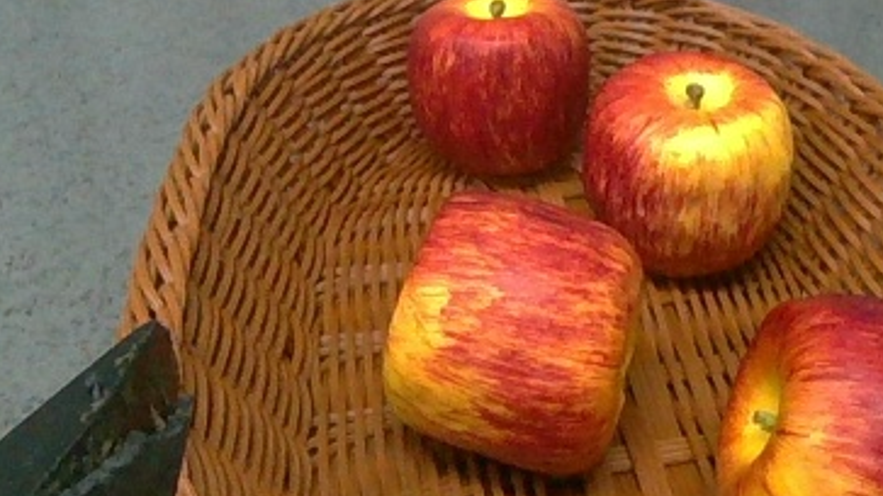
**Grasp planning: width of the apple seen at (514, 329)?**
2.3 in

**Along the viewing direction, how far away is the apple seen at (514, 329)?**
8.8 in

